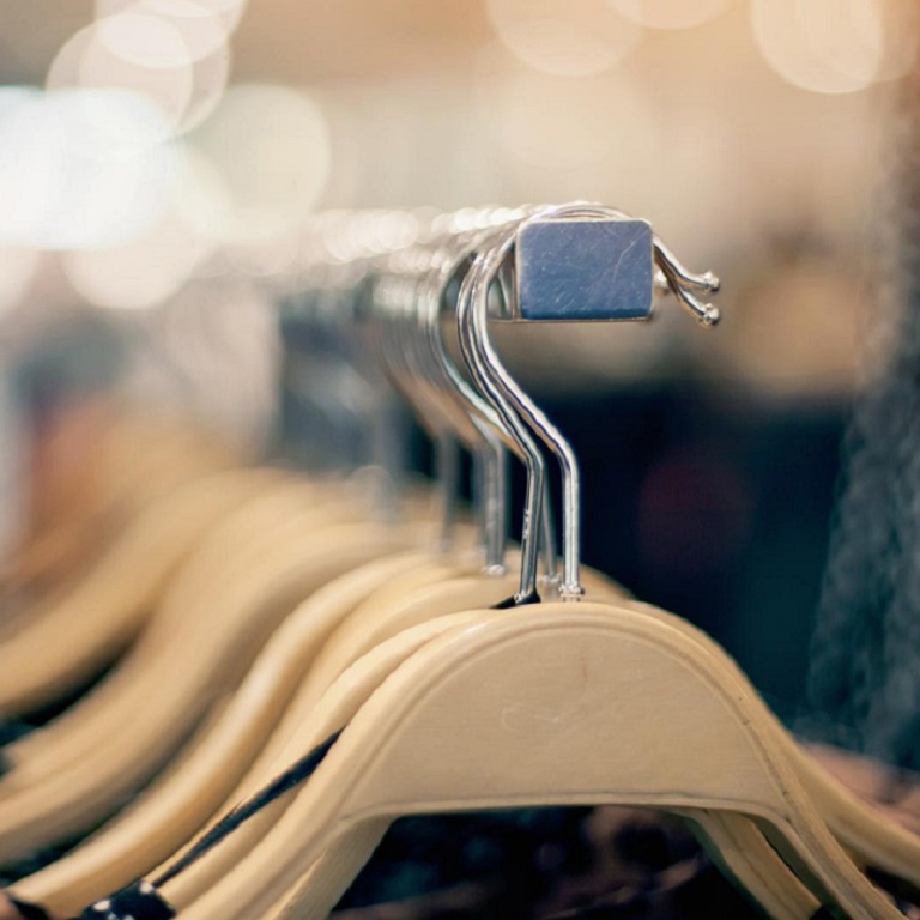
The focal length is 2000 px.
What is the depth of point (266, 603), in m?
0.802
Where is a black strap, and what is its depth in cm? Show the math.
Pixel: (250, 809)
Edge pixels: (135, 919), (339, 734)
Size in the image = sqrt((339 - 135)^2 + (919 - 734)^2) = 275 px
Physical size: about 8.5 cm
Distance from the camera = focal length * physical size / size in the image = 2000 * 8.5 / 275 = 61.8 cm
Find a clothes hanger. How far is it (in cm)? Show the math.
Pixel: (206, 756)
Edge pixels: (59, 914), (411, 551)
Size in the image = sqrt((411 - 59)^2 + (914 - 551)^2) = 506 px
Physical size: about 17.4 cm
Distance from the camera = focal length * physical size / size in the image = 2000 * 17.4 / 506 = 68.8 cm
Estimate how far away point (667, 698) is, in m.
0.620
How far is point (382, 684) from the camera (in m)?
0.616
